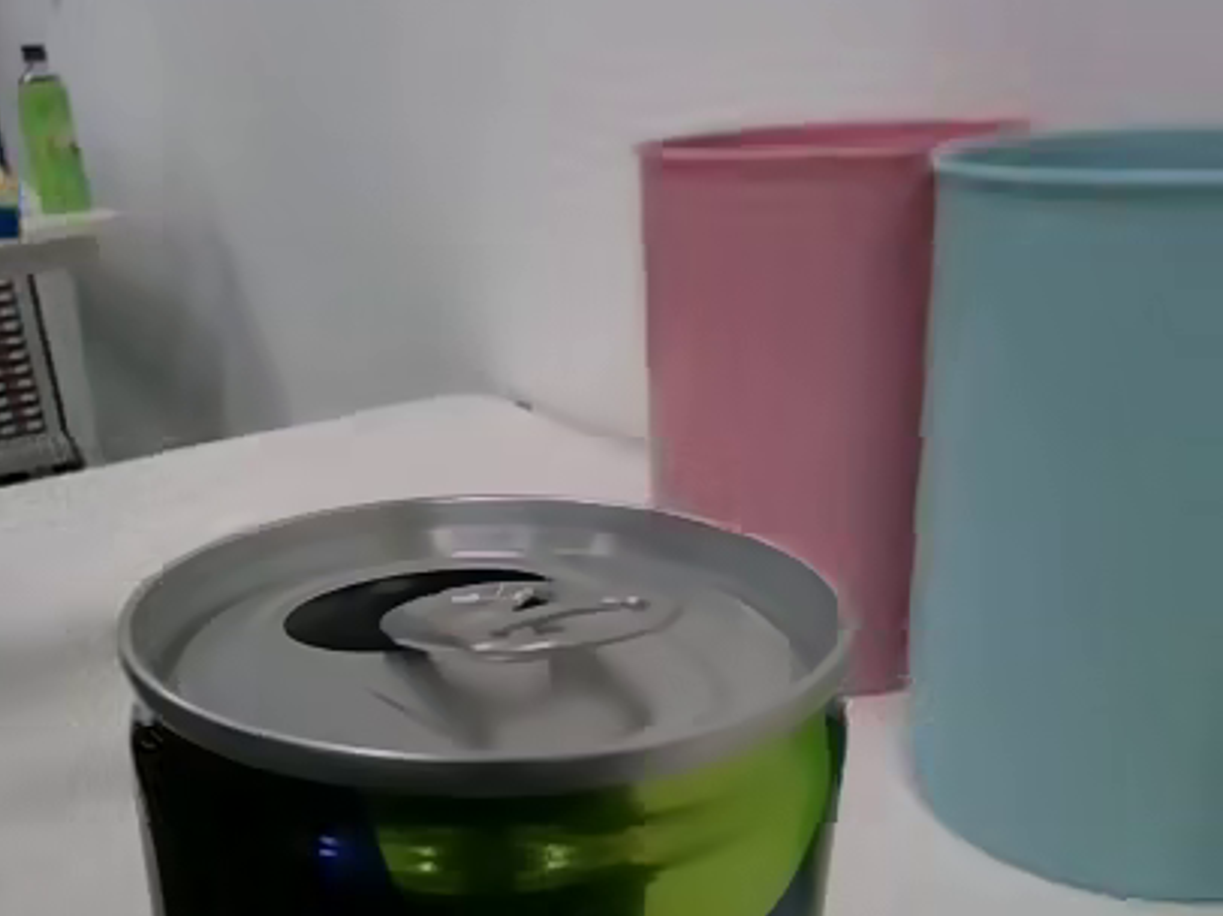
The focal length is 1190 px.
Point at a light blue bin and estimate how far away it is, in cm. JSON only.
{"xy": [1070, 513], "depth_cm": 33.9}
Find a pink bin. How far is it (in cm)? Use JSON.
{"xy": [784, 311], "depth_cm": 44.0}
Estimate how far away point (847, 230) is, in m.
0.42
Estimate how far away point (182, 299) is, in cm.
183.0
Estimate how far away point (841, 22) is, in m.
0.58
